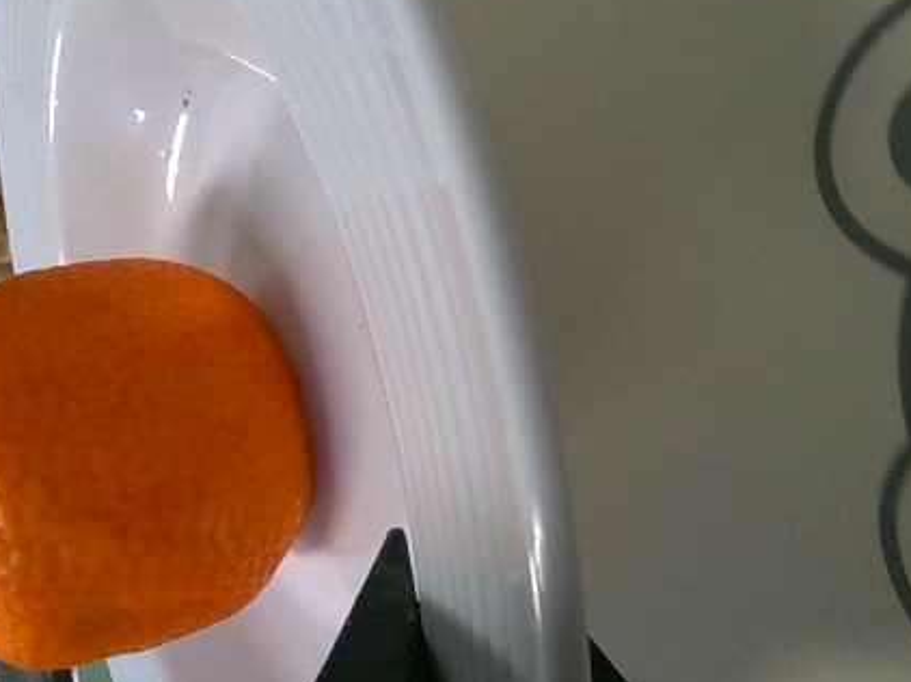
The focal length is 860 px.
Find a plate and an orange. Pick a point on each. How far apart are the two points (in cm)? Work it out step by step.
Plate: pixel (229, 100), depth ≈ 15.4 cm
Orange: pixel (100, 441), depth ≈ 12.5 cm
Difference in the image plane ≈ 6.0 cm
Depth difference = 15.4 − 12.5 = 2.9 cm
Straight-line distance = √(difference in the image plane² + depth difference²) = √(6.0² + 2.9²) = 6.7 cm
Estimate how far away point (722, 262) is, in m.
0.117
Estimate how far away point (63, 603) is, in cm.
12.4
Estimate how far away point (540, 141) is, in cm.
14.3
